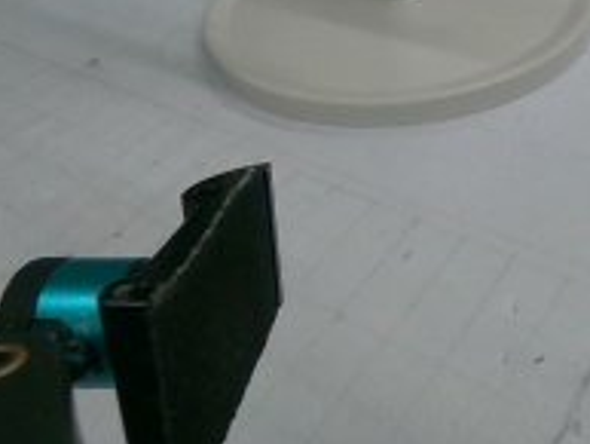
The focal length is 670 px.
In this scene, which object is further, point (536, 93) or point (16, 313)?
point (536, 93)

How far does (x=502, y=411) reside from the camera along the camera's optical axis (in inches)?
7.16

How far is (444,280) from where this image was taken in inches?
8.60

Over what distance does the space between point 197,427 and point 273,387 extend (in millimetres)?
129

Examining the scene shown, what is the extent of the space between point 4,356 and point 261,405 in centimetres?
13.7

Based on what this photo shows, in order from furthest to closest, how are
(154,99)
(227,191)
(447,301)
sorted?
(154,99)
(447,301)
(227,191)

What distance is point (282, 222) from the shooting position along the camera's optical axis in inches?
10.06

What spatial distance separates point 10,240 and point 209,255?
0.719ft

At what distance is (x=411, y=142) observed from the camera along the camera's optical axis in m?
0.273

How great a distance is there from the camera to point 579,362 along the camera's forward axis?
186mm

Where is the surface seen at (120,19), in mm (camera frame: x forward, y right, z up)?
(405, -98, 117)

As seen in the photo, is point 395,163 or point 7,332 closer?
point 7,332

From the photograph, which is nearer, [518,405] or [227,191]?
[227,191]

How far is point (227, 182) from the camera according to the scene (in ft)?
0.318

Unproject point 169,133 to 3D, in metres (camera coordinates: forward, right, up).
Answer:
(0.312, -0.054, 0.040)

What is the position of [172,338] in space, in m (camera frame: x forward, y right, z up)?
(0.075, -0.012, -0.012)

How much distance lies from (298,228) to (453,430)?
9.9 cm

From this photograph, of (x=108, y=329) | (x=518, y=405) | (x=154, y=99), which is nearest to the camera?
(x=108, y=329)

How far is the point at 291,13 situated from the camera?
351mm

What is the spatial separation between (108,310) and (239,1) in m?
0.326

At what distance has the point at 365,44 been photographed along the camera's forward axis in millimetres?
315

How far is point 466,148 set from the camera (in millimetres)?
263

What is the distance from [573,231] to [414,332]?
68 millimetres
